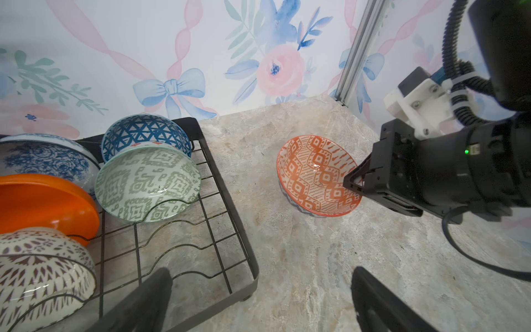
For the quickest grab of the white bowl at (150,174), should the gripper parked at the left or right edge of the picture be used?
Left.
If you counted objects on each side of the photo's vertical midline, which side's count, right or left, would include the white bowl at (150,174)?
Left.
